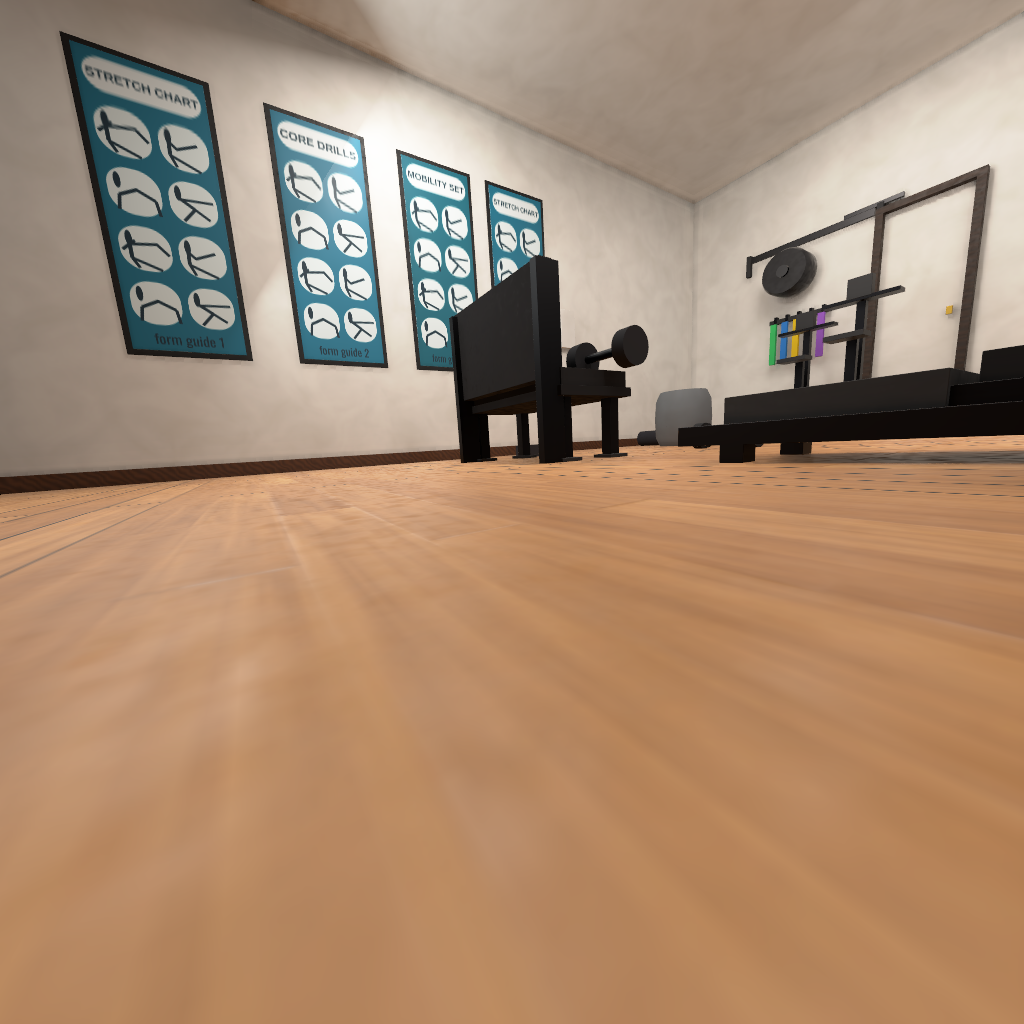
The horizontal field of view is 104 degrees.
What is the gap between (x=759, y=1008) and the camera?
0.232 ft

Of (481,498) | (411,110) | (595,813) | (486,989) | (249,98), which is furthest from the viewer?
(411,110)

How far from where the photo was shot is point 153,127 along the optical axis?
98.70 inches

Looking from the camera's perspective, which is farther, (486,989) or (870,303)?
(870,303)

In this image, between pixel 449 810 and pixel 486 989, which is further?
pixel 449 810

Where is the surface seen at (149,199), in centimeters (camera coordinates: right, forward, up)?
(-232.7, 253.2, 200.6)

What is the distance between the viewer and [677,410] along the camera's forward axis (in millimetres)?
3831

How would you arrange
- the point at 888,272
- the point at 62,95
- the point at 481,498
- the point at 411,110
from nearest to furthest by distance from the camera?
the point at 481,498, the point at 62,95, the point at 411,110, the point at 888,272

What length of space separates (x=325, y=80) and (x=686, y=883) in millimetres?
4663

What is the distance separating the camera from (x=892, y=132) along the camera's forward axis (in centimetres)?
377.5

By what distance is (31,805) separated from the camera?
0.12 metres

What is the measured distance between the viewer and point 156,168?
2.53m

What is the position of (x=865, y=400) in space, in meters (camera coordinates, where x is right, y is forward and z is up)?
(0.941, 1.050, 0.297)

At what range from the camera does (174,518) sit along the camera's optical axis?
30.76 inches

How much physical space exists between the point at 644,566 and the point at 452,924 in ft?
0.87

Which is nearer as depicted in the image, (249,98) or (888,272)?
(249,98)

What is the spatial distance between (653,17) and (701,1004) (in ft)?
16.12

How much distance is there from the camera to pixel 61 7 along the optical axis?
226.6 centimetres

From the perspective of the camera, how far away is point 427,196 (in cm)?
346.9

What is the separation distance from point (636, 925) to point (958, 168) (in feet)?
19.81

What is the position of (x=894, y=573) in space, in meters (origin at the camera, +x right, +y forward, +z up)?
(0.262, 0.270, -0.042)

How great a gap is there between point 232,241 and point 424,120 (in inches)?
78.96

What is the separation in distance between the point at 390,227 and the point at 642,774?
4216 millimetres
